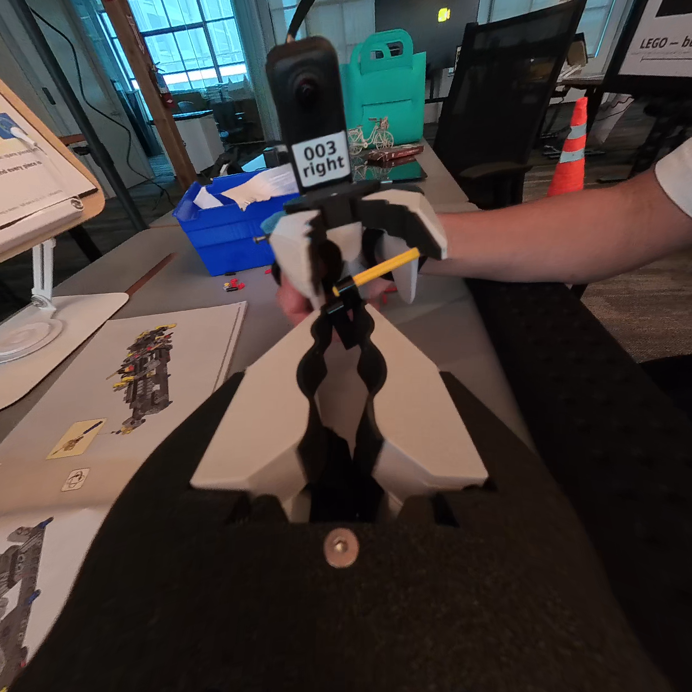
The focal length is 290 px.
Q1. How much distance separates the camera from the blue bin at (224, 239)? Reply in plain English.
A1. I'd say 0.433 m.

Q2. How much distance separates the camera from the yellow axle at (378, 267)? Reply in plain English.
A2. I'd say 0.127 m.

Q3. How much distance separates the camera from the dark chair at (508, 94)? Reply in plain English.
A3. I'd say 0.966 m.

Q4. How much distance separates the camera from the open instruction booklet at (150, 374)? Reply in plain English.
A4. I'd say 0.310 m.

